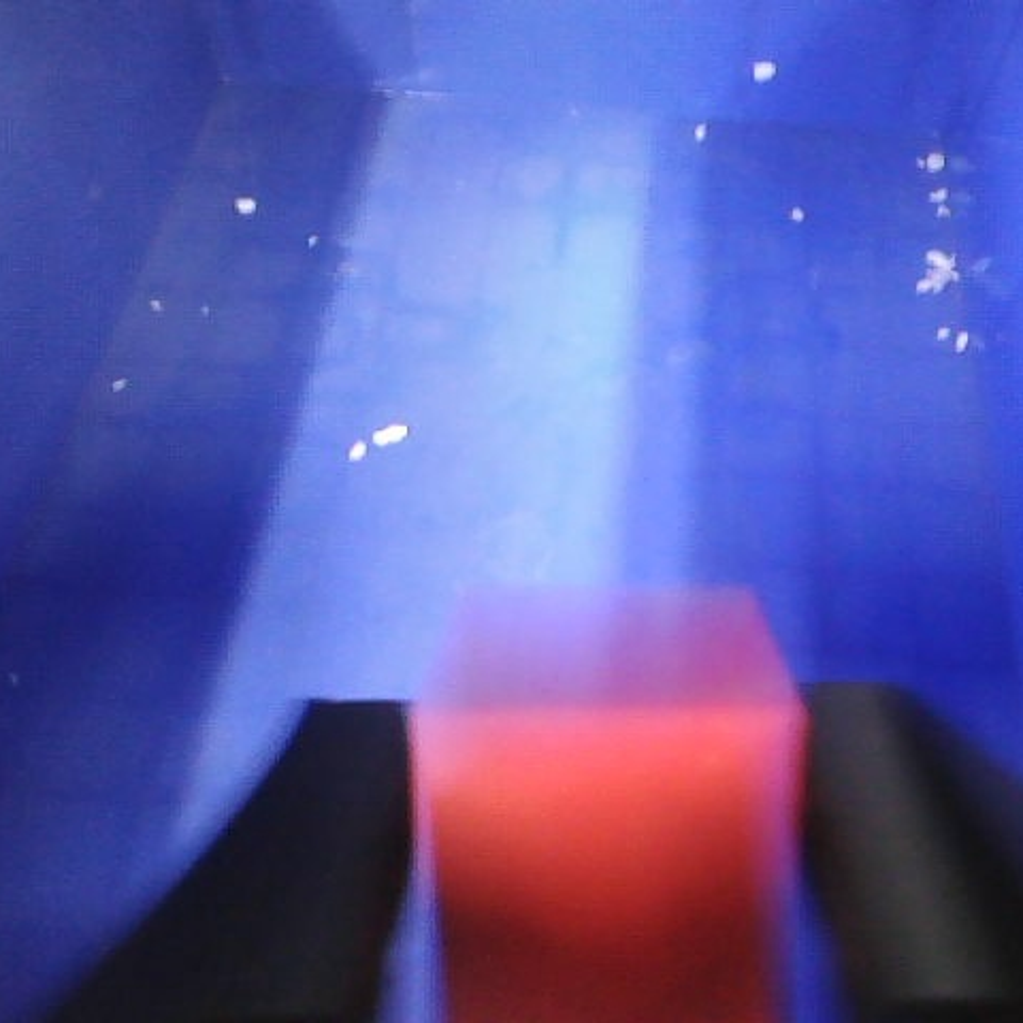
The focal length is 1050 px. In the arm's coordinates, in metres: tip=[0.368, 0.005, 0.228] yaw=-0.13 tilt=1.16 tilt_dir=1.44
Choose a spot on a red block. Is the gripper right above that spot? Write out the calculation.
Red block: at (608, 819)
Going straight down, the gripper lands at: (593, 739)
Error right in the image ~ 0.000 m
Error up in the image ~ -0.019 m
Image right, in the arm's axes = (cos(yaw), sin(yaw)) = (cos(-0.13), sin(-0.13)) = (0.992, -0.130)
Image up, in the arm's axes = (-sin(yaw), cos(yaw)) = (0.130, 0.992)
Move = error right * image right + error up * image up = 0.000 * (0.992, -0.130) + (-0.019) * (0.130, 0.992) = (-0.002, -0.019) m
Target = tip + move = (0.368, 0.005) + (-0.002, -0.019) = (0.366, -0.014) m
Length of the move = sqrt((-0.002)**2 + (-0.019)**2) = 0.019 m
Lined up (within 0.02 m)? 0.019 < 0.02, so yes
